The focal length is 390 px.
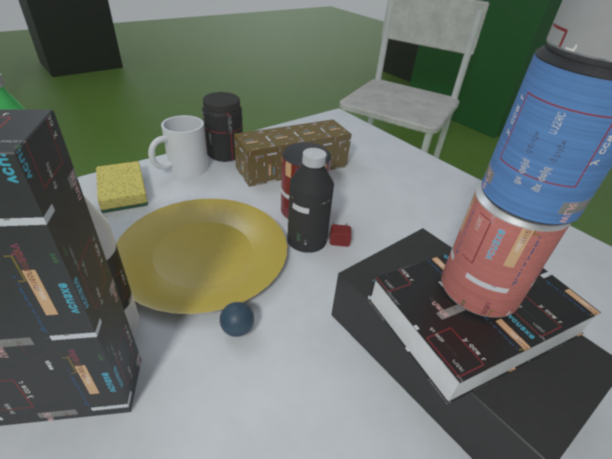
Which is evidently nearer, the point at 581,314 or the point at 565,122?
the point at 565,122

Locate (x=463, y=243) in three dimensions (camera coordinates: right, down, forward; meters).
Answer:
(0.138, 0.012, 0.340)

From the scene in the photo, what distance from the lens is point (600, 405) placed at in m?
0.416

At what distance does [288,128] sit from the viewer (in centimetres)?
73.3

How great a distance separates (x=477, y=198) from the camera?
0.319m

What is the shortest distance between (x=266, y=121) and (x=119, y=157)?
3.080 ft

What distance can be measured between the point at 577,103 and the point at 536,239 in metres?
0.104

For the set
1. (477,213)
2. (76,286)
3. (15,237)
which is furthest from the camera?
(477,213)

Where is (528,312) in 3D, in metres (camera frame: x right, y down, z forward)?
(0.210, 0.078, 0.367)

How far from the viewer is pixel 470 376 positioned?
1.017 ft

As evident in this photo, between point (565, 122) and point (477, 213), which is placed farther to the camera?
point (477, 213)

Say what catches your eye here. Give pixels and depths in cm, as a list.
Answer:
- mug [182, 147]: 67.0 cm
- plate [201, 255]: 54.9 cm
- charger [340, 235]: 57.5 cm
- can [553, 142]: 25.0 cm

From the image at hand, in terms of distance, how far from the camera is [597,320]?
0.508 metres

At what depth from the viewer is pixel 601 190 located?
7.066 feet

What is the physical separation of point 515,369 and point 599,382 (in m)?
0.074

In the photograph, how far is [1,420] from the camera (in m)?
0.355

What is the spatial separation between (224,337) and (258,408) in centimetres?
9.5

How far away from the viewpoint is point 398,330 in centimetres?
37.2
